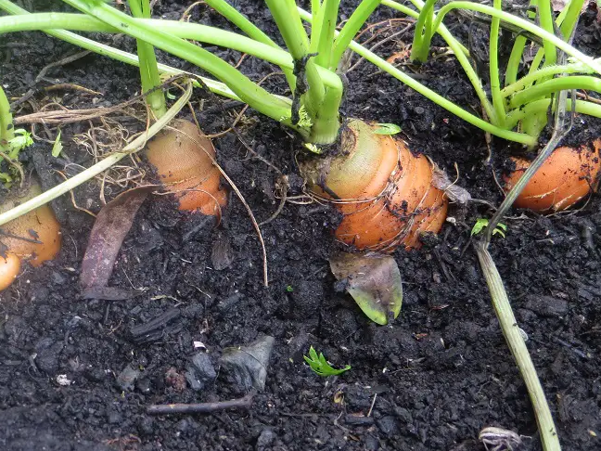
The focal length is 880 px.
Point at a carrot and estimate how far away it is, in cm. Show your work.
Position in the image: (377, 190)
Opposite edges: (331, 153), (437, 231)
Span in pixels = sqrt((437 - 331)**2 + (231 - 153)**2) = 132 px
Physical span ~ 4.8 cm
Distance from the camera = focal length * physical span / span in pixels = 880 * 4.8 / 132 = 32.0 cm
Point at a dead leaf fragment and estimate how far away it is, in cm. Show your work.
Position in the image: (110, 236)
Opposite edges: (83, 287), (140, 186)
Span in pixels = sqrt((140 - 83)**2 + (287 - 186)**2) = 116 px
Physical span ~ 4.0 cm
Distance from the camera = focal length * physical span / span in pixels = 880 * 4.0 / 116 = 30.3 cm
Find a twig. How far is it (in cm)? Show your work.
Position in the image: (201, 406)
Opposite edges: (147, 411), (252, 402)
Span in pixels = sqrt((252 - 147)**2 + (411 - 402)**2) = 105 px
Physical span ~ 3.4 cm
Distance from the camera = focal length * physical span / span in pixels = 880 * 3.4 / 105 = 28.5 cm
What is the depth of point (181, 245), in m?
0.313
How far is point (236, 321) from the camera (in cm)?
30.2
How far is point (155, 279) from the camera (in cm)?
30.7
